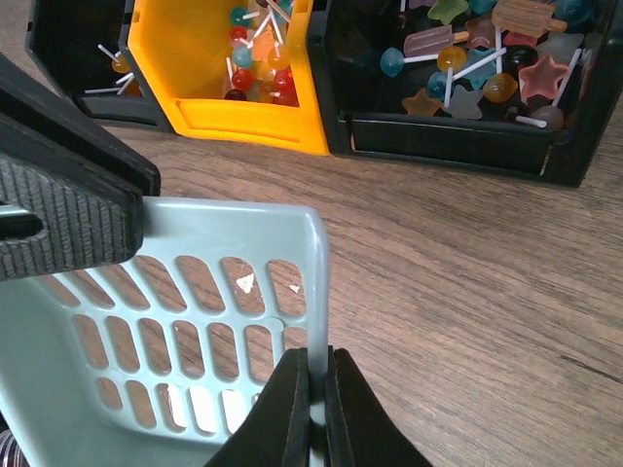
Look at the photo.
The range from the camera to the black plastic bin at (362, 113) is 190mm.
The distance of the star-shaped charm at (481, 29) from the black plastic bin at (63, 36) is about 298mm.
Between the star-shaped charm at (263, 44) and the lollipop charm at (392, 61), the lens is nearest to the lollipop charm.
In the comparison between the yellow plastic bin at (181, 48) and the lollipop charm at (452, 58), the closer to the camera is the lollipop charm.
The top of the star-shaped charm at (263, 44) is 17mm above the work surface.
